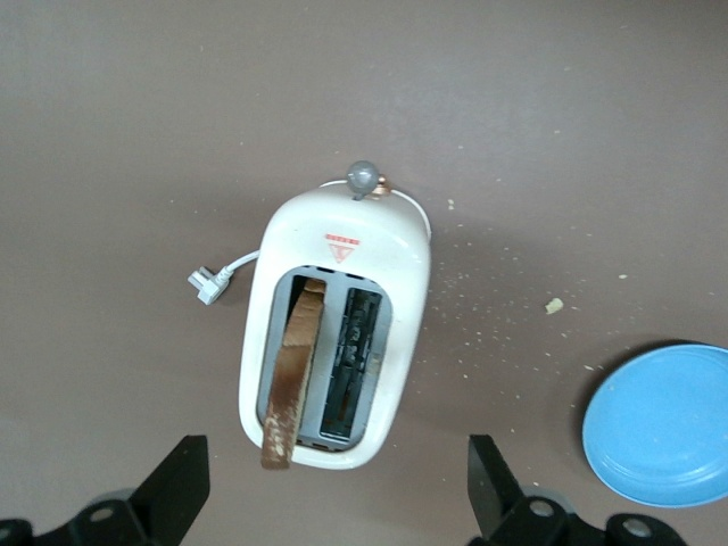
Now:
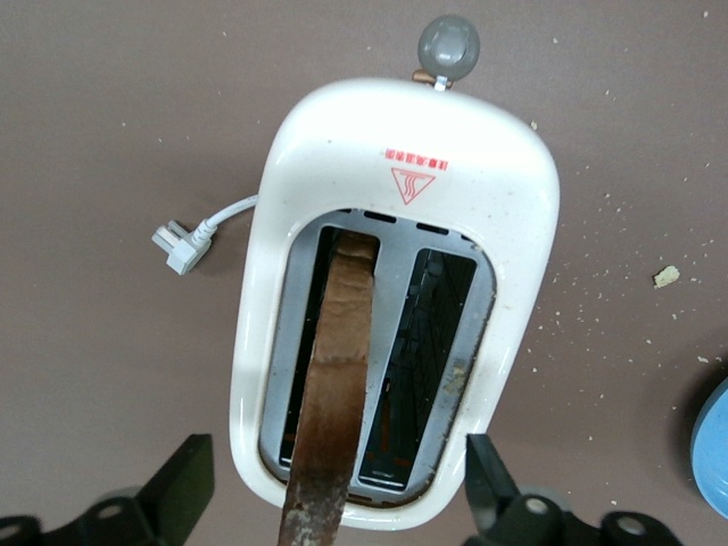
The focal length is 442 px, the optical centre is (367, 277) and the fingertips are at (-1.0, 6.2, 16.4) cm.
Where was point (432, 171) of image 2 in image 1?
[351, 245]
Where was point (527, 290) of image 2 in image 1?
[411, 311]
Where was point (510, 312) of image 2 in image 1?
[401, 324]
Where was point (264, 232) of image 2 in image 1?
[261, 278]
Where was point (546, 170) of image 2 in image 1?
[417, 243]
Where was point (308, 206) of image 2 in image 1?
[285, 264]
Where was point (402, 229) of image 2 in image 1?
[338, 276]
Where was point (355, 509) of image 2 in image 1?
[317, 452]
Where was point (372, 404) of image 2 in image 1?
[326, 383]
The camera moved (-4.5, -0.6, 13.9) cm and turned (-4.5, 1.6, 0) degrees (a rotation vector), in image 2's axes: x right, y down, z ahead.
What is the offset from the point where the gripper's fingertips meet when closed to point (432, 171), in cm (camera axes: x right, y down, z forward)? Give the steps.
Match in image 1: (351, 245)
Lens distortion: small
Corrected for the turn = (351, 245) rotated by (4.5, -1.6, 0) degrees = (338, 210)
Parallax in x = 338 - 432 = -94 px
Pixels from centre = 338 - 367 = -29 px
Depth = (focal length * move right - pixels from centre * move ahead) / parallax = (442 * (-4.5) - (-29) * 13.9) / (-94) = (-1989 - (-403.1)) / (-94) = -1585.9 / (-94) = 16.9 cm
Right of the camera = (x - centre x) * depth / focal length = (432 - 367) * 16.9 / 442 = 2.5 cm
Down from the camera = (y - centre y) * depth / focal length = (171 - 277) * 16.9 / 442 = -4.1 cm
From the fingertips = (right, down, depth) - fingertips = (2.5, -4.1, 16.9) - (-1.0, 6.2, 16.4) = (3.5, -10.3, 0.5) cm
Between the fingers? no
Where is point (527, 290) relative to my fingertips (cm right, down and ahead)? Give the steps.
Match in image 1: (411, 311)
Lens distortion: small
Corrected for the turn = (411, 311) rotated by (4.5, -1.6, 0) degrees = (398, 276)
Parallax in x = 398 - 527 = -129 px
Pixels from centre = 398 - 367 = 31 px
Depth = (focal length * move right - pixels from centre * move ahead) / parallax = (442 * (-4.5) - 31 * 13.9) / (-129) = (-1989 - 430.9) / (-129) = -2419.9 / (-129) = 18.8 cm
Right of the camera = (x - centre x) * depth / focal length = (527 - 367) * 18.8 / 442 = 6.8 cm
Down from the camera = (y - centre y) * depth / focal length = (290 - 277) * 18.8 / 442 = 0.6 cm
From the fingertips = (right, down, depth) - fingertips = (6.8, 0.6, 18.8) - (-1.0, 6.2, 16.4) = (7.8, -5.6, 2.4) cm
Between the fingers? no
